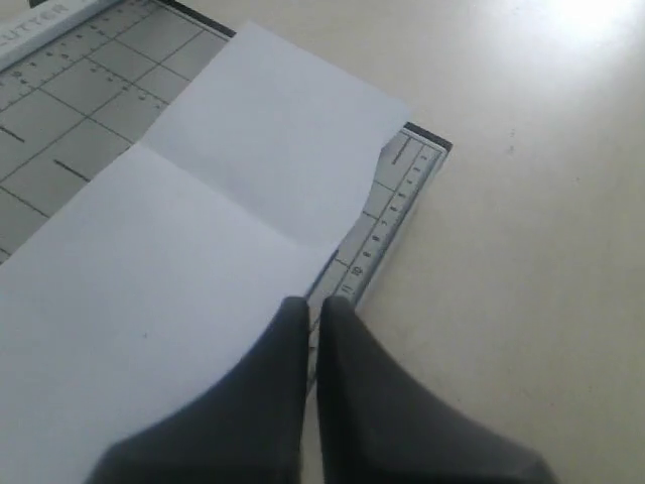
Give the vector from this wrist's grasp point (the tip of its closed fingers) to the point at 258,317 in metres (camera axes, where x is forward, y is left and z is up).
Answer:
(0.065, 0.022, -0.009)

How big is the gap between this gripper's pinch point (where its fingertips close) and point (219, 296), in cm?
7.7

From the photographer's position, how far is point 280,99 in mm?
251

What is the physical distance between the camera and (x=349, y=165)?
0.773 feet

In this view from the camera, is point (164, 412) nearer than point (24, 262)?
Yes

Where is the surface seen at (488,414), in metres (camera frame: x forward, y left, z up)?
(0.217, -0.077, -0.086)

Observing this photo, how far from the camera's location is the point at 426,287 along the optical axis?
0.819ft

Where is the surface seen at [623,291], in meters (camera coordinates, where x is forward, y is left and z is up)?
(0.268, -0.168, -0.039)

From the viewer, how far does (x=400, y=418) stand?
6.6cm

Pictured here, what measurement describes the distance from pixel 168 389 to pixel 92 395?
0.02 metres

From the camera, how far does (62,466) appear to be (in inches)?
5.85

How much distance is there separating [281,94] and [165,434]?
0.702 feet

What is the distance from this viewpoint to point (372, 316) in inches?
9.28

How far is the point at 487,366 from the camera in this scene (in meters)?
0.23

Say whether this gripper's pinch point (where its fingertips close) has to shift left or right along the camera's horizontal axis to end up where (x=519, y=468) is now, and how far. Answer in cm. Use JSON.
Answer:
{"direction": "right", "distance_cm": 2.2}

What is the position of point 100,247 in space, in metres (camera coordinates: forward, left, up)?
(0.193, 0.085, -0.011)

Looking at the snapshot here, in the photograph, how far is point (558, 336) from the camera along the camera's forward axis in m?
0.25

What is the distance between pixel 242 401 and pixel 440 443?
0.03 m

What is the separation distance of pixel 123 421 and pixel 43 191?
103 mm

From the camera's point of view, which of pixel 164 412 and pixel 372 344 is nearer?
pixel 372 344

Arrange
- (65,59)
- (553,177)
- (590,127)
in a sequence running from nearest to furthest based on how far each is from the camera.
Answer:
(65,59), (553,177), (590,127)

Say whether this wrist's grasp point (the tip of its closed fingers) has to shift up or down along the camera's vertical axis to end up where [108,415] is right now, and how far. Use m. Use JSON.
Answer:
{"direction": "down", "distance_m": 0.035}

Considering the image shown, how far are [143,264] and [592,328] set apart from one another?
8.71 inches

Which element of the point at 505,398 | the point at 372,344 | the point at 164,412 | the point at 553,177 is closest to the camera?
the point at 372,344

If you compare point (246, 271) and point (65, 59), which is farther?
point (65, 59)

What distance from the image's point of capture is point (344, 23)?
1.219 ft

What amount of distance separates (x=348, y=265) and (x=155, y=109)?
123 mm
